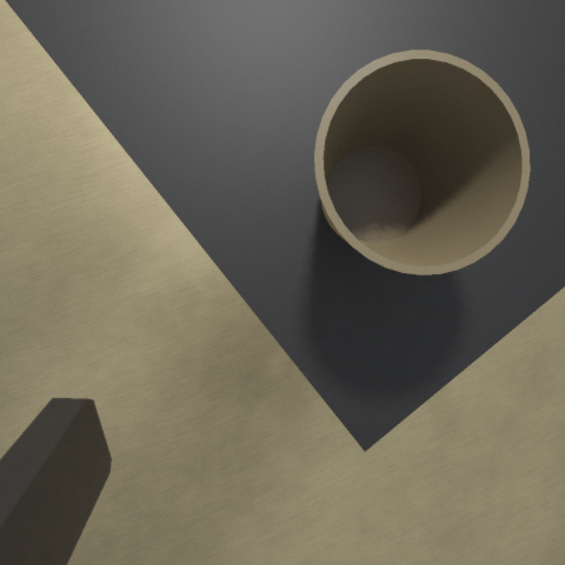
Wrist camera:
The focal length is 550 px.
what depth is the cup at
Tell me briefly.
26.6 cm from the camera.
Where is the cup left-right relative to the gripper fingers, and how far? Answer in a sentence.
My estimate is 2.0 cm to the right.
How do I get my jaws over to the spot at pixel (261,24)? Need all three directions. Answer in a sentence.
That's 5.8 cm to the left, 4.4 cm up and 22.4 cm forward.
